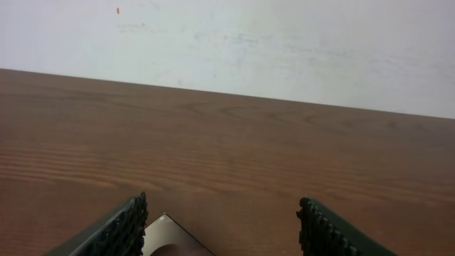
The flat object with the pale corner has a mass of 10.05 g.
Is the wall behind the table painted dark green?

No, it's white or pale grey.

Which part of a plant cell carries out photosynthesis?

The chloroplast.

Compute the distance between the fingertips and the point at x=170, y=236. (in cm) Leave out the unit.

18.2

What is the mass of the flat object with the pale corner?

Its mass is 10.05 g.

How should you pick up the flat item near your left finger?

Grip opposite edges gently, without pressing down.

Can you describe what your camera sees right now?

A dark brown wood-grain surface fills most of the view, with a pale wall behind it. At the bottom edge, two black gripper fingers reach in from either side, and a partly visible flat object with a light corner and a dark rounded patch lies between them.

